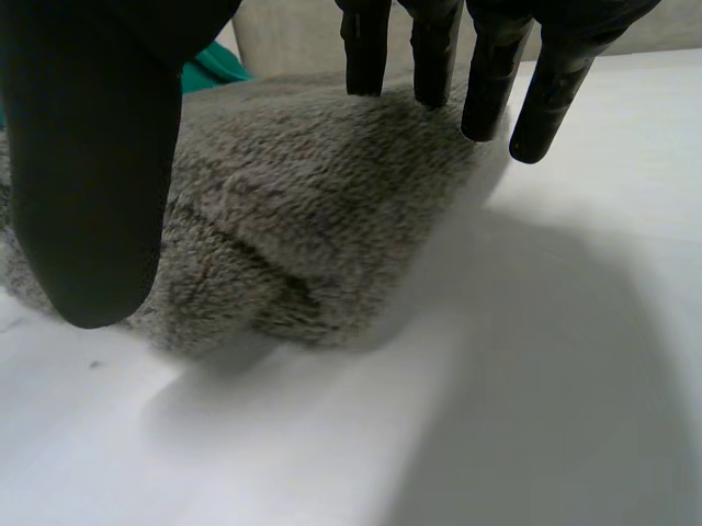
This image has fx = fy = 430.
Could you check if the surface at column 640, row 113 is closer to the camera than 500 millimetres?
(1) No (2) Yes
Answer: (2) Yes
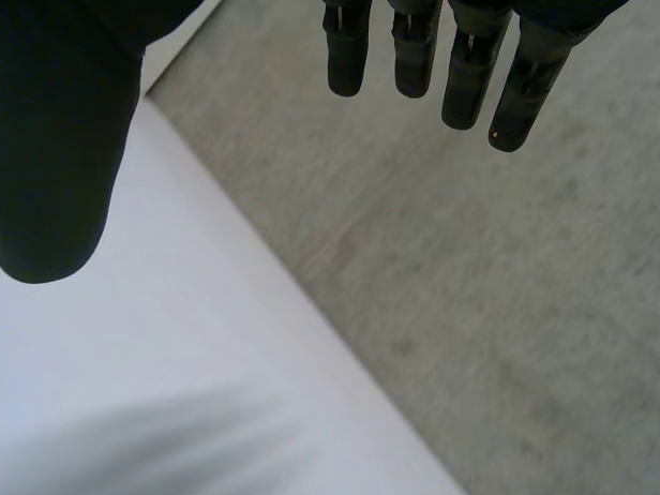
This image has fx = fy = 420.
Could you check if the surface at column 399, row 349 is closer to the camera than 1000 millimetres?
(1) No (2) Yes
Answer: (2) Yes
